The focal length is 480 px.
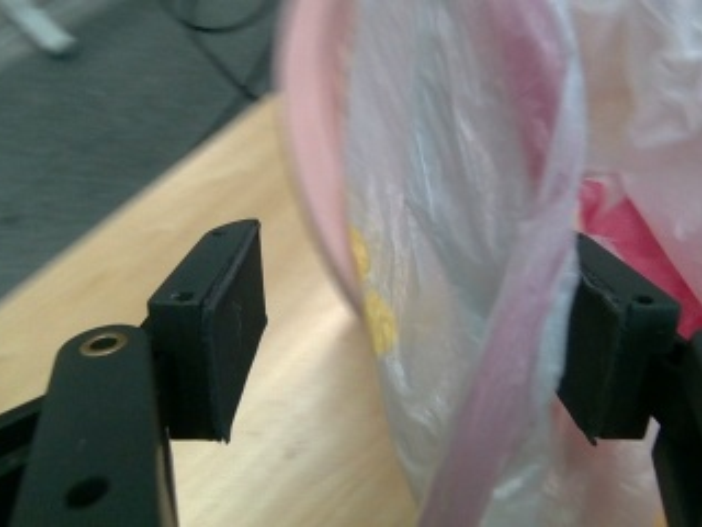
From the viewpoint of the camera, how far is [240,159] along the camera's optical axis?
0.428 m

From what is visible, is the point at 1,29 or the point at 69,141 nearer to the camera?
the point at 69,141

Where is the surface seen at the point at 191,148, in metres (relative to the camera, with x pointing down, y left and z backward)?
(-0.289, 0.398, -1.203)

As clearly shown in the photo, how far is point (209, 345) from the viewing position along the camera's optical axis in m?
0.077

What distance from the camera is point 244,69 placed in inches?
51.95

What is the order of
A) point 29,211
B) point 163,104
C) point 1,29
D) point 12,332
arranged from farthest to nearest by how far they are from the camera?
point 1,29 → point 163,104 → point 29,211 → point 12,332

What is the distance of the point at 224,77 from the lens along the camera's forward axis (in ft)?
4.281

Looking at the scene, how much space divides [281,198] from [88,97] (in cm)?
113.4

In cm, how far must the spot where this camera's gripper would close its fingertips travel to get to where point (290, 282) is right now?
27.4

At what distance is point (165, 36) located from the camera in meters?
1.370

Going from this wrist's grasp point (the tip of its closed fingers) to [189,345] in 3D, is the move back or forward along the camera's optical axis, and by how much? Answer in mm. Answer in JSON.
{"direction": "back", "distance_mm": 34}

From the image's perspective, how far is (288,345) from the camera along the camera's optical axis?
0.356 m

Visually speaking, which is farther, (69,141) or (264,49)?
(264,49)

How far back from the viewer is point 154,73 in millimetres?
1307

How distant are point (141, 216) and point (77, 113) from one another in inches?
41.57

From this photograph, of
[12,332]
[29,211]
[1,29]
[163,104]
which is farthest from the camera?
[1,29]

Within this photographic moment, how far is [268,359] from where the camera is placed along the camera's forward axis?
0.352 meters

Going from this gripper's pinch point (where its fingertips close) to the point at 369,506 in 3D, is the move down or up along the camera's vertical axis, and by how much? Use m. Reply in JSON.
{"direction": "down", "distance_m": 0.158}

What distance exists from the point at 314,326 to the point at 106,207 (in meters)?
0.956

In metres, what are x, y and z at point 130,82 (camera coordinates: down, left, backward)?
(-0.489, 0.595, -1.293)

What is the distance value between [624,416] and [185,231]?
370mm

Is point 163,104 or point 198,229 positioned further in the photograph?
point 163,104

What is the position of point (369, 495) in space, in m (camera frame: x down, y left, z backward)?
(0.154, -0.013, -0.315)

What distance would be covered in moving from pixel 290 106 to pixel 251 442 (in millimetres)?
268

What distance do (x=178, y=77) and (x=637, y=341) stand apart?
1.426 meters

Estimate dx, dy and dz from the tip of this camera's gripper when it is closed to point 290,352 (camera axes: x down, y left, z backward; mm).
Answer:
(64, 57, -243)

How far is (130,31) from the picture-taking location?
137.6cm
